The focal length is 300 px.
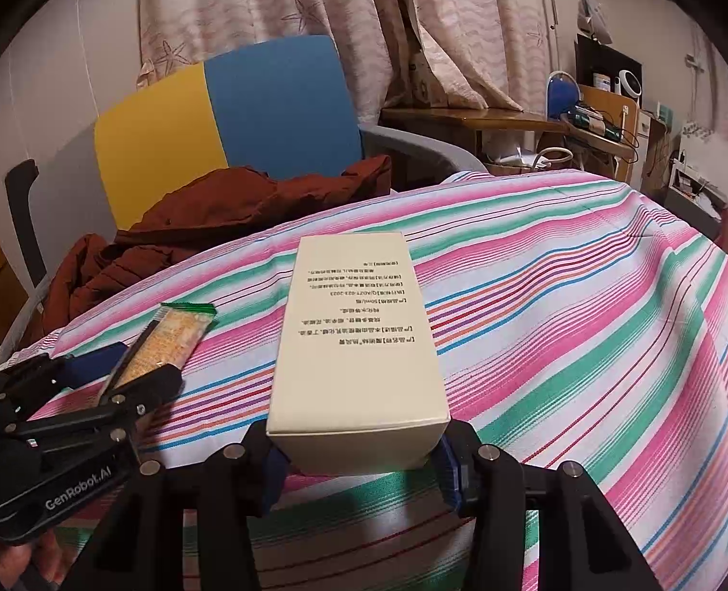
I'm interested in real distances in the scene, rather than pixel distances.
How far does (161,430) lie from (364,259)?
144mm

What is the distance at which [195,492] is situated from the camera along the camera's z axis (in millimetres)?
59

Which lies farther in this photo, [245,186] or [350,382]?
[245,186]

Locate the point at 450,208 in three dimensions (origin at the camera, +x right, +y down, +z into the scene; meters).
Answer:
(0.080, -0.082, 0.261)

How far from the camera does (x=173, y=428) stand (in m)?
0.124

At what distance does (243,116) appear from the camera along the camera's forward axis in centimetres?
63.1

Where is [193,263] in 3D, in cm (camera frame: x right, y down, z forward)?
(-16.6, -3.4, 25.3)

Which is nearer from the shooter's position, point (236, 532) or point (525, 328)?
point (236, 532)

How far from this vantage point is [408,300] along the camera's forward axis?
0.106 metres

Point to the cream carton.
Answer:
[358, 337]

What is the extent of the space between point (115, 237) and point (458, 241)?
1.626 ft

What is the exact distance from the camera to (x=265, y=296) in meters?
0.197

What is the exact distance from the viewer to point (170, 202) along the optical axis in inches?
14.43

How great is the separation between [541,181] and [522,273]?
0.708 feet

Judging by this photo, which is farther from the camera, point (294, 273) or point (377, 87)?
point (377, 87)

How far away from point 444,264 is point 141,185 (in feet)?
2.693

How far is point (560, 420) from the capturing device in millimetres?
101

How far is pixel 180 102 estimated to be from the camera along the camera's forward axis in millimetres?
553
